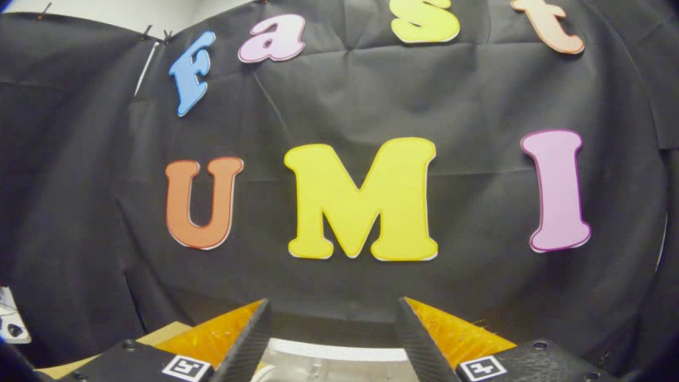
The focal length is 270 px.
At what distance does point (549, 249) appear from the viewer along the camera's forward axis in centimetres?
43.6

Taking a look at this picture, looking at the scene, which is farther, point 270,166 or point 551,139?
point 270,166

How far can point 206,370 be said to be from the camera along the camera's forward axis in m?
0.061

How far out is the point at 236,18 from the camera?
28.22 inches

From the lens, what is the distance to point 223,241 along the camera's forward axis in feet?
2.197

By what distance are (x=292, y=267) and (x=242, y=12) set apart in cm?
99.4

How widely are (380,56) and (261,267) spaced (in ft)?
2.222

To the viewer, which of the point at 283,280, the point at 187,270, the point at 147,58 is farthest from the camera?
the point at 147,58

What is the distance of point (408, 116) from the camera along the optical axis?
55.8 centimetres

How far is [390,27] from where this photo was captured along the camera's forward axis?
0.566 meters

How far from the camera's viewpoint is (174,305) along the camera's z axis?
0.720 meters

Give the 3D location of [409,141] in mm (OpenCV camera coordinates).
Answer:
(153, -122, 552)

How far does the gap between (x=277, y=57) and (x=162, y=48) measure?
70.2 centimetres

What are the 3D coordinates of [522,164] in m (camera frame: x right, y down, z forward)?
(0.399, -0.066, 0.474)

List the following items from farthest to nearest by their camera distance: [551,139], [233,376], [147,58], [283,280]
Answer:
[147,58] → [283,280] → [551,139] → [233,376]

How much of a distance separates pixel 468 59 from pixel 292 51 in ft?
1.535

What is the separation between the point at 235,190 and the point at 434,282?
0.557 metres

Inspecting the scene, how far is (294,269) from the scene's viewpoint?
616 mm

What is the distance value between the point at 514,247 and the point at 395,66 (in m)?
0.549

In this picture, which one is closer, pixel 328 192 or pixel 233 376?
pixel 233 376

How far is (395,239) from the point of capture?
559mm

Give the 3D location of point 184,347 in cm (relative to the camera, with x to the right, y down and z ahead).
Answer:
(-6.5, 7.5, 7.8)
